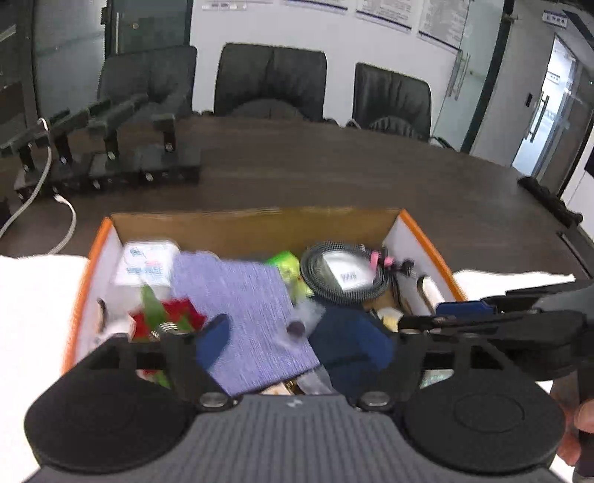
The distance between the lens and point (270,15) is 69.8 inches.
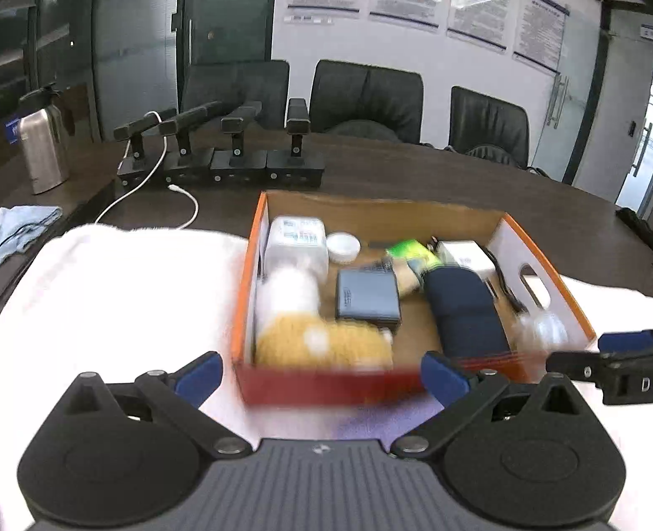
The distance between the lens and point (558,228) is 21.3 inches.
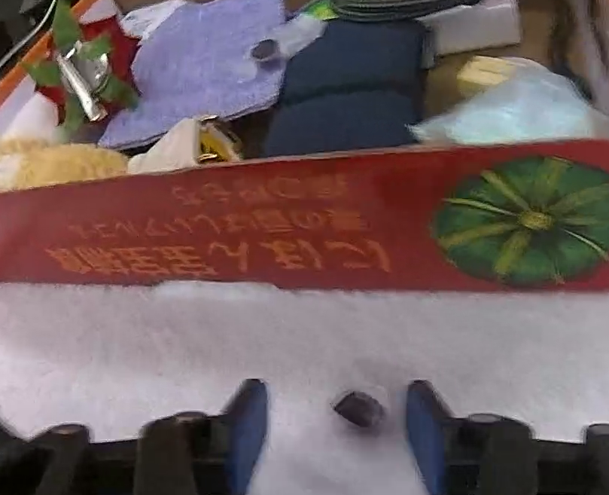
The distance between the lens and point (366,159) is 5.6 inches.
